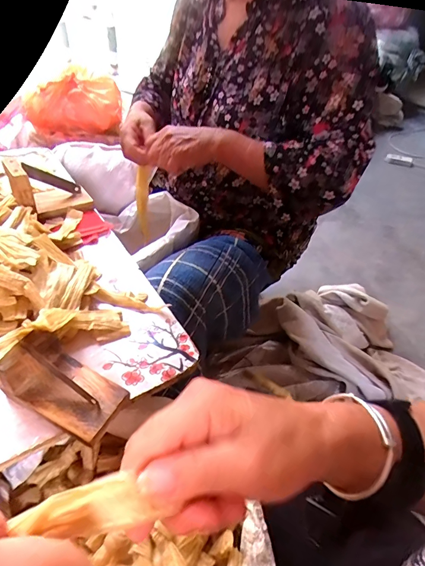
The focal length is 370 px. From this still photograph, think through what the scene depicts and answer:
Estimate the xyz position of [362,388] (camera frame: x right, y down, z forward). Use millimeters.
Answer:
(315, 221, 771)

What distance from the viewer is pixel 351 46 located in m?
0.522

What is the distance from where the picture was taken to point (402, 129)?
6.845ft

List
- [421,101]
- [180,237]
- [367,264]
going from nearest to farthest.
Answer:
1. [180,237]
2. [367,264]
3. [421,101]

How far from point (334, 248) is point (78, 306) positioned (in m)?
1.245

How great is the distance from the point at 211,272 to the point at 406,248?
115.9 centimetres

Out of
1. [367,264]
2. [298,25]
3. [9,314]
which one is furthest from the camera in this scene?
[367,264]

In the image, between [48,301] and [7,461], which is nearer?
[7,461]

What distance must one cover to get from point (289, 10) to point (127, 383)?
56.4 centimetres

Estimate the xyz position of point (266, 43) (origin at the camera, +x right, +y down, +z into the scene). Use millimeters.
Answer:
(82, -364, 575)

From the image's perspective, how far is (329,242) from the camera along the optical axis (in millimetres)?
1504

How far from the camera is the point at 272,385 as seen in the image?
613mm

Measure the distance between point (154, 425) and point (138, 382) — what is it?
0.737 ft

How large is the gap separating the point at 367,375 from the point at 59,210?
2.257 ft

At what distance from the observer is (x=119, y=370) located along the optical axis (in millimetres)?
410

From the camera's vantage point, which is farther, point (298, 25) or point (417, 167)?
point (417, 167)

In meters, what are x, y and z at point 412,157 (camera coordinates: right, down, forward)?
(1.042, -0.651, 1.943)

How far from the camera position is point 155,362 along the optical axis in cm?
42.2

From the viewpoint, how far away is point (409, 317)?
111.6cm

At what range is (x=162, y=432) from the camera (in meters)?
0.184

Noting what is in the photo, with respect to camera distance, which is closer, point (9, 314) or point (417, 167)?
point (9, 314)

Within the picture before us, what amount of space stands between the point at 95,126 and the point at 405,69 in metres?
1.788

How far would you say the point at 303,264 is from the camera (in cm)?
123.8
